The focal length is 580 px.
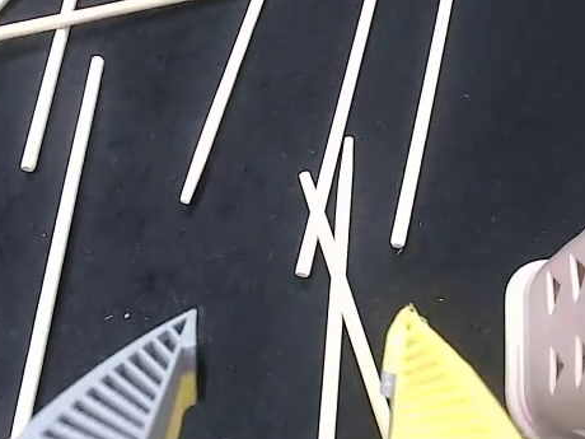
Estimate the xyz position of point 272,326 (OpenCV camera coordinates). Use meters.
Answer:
(-0.007, 0.041, 0.221)

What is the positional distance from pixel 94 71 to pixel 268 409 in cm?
16.9

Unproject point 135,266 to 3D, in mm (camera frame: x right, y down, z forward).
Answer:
(-63, 19, 226)

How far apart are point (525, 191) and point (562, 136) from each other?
0.114ft

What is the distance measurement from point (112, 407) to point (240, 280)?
0.430 feet

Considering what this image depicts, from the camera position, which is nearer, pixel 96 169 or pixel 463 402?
pixel 463 402

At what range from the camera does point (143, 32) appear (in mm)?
277

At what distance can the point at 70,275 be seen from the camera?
0.223 metres

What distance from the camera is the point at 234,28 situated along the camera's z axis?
281 mm

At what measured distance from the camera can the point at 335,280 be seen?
0.228 m

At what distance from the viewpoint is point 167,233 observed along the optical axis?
23.3 centimetres

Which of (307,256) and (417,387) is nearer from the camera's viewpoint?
(417,387)

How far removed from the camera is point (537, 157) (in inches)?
10.29

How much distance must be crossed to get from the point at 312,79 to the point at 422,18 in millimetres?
65

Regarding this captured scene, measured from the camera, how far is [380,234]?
240 mm

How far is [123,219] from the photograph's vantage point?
0.234m

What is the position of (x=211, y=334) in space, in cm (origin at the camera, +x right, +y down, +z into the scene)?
(-3.1, 4.4, 21.8)

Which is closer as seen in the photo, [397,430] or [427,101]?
[397,430]

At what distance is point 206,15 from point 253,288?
0.463ft

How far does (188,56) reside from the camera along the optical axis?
0.272m

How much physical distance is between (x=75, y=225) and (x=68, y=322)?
0.134 feet
